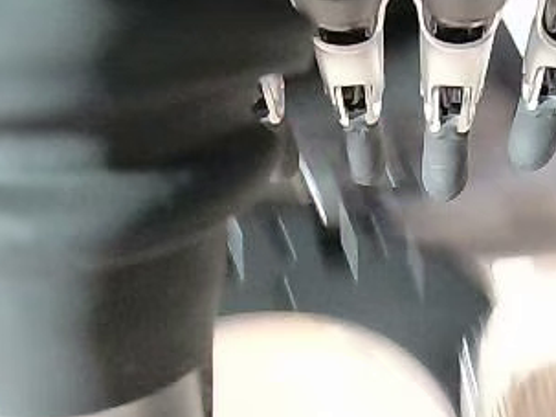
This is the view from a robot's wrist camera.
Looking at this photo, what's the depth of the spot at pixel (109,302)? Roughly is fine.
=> About 6 centimeters.
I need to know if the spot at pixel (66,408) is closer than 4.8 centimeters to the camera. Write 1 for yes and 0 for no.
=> 0
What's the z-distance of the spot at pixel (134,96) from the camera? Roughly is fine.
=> The spot at pixel (134,96) sits about 5 centimeters away.
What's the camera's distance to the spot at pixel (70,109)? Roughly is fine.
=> That's 5 centimeters.
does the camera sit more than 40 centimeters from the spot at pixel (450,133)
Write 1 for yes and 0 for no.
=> 0
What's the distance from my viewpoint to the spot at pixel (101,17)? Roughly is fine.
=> About 5 centimeters from the camera.
